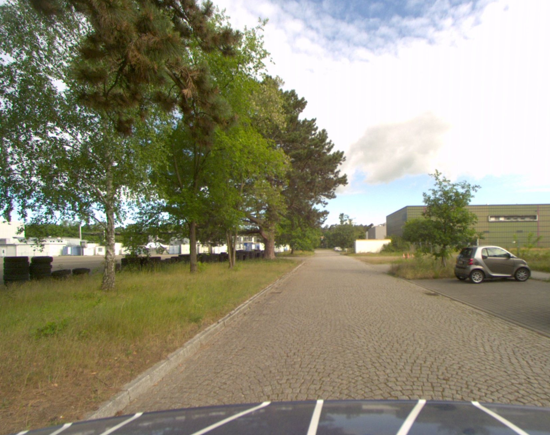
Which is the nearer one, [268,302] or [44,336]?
[44,336]

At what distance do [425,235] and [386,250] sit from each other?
37.6 meters

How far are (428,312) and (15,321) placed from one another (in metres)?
8.68

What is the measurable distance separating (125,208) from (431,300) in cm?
970

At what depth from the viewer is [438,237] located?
14.0m

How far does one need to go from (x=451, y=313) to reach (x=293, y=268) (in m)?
15.6

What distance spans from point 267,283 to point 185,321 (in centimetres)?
701

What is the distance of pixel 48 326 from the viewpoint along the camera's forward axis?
18.0 feet

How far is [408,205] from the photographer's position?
6397 centimetres

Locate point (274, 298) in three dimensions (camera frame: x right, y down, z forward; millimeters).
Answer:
(95, 2843, 10466)

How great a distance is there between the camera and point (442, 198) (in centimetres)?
1526

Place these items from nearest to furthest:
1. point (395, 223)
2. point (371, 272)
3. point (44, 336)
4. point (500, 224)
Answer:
point (44, 336) → point (371, 272) → point (500, 224) → point (395, 223)

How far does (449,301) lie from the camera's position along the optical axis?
8671 millimetres

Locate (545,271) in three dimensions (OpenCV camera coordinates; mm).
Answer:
(13975, 2687, 13369)

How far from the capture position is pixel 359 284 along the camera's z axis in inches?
501

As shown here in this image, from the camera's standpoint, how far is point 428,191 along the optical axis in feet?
52.4

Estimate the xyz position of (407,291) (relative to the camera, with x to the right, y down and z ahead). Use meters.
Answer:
(5.14, 2.81, 10.69)

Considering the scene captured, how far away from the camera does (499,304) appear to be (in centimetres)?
775

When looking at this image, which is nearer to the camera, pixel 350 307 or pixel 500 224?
pixel 350 307

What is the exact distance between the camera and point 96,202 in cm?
1080

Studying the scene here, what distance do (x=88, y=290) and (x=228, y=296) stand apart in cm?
470

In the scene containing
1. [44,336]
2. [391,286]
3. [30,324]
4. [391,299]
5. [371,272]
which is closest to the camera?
[44,336]

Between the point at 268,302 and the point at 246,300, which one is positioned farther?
the point at 268,302
